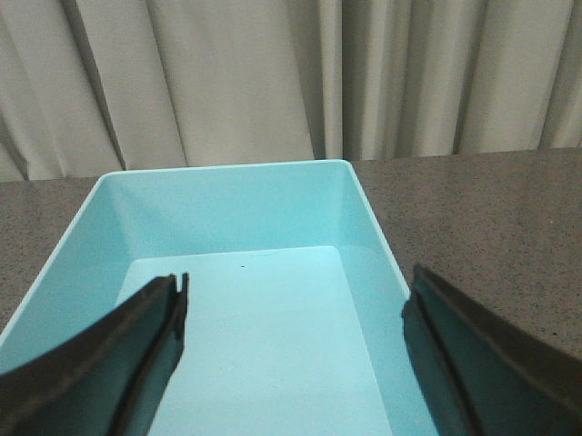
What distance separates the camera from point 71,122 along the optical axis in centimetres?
59.4

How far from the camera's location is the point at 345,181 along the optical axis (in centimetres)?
43.5

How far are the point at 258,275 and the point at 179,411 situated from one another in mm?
153

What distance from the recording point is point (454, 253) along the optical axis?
472 millimetres

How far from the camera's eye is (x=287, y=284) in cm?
43.1

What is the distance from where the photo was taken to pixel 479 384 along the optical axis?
7.9 cm

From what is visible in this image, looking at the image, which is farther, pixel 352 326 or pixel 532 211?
pixel 532 211

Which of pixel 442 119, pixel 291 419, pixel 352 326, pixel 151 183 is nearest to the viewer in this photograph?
pixel 291 419

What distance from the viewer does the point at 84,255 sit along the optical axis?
0.36 m

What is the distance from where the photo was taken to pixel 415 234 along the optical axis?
0.51m

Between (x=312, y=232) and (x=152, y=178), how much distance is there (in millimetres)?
171

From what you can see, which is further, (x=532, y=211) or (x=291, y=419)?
(x=532, y=211)

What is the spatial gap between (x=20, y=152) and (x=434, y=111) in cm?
59.4

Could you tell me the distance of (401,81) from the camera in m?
0.66

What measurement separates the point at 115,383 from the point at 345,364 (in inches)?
11.70

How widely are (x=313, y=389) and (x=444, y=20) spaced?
0.50 m

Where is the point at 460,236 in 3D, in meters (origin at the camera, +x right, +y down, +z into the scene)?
(0.188, 0.043, 0.499)

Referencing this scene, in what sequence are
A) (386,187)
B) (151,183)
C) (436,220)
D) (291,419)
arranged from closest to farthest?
(291,419)
(151,183)
(436,220)
(386,187)

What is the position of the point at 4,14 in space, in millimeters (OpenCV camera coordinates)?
(-336, -215, 523)

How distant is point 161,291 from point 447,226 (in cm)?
46.9

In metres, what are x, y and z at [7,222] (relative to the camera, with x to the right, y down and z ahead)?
(-0.342, 0.030, 0.542)

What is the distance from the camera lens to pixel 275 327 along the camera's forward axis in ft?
1.26

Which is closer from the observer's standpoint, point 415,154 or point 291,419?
point 291,419
